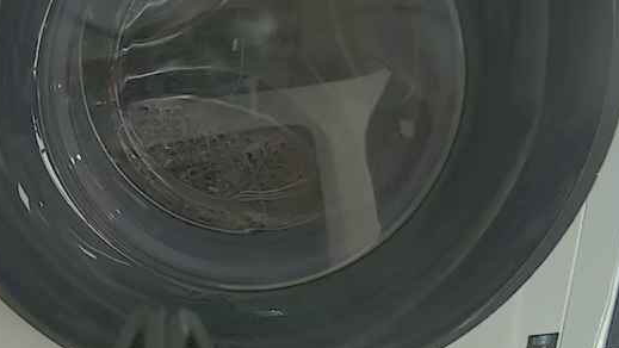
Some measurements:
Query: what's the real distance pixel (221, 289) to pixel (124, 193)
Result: 11.1 cm.
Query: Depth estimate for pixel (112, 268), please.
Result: 43.2 cm.
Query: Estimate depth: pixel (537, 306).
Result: 45.8 cm.
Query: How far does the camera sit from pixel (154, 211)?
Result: 46.9 cm.
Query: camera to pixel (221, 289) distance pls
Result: 46.2 cm.
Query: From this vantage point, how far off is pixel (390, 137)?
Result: 46.2 cm.
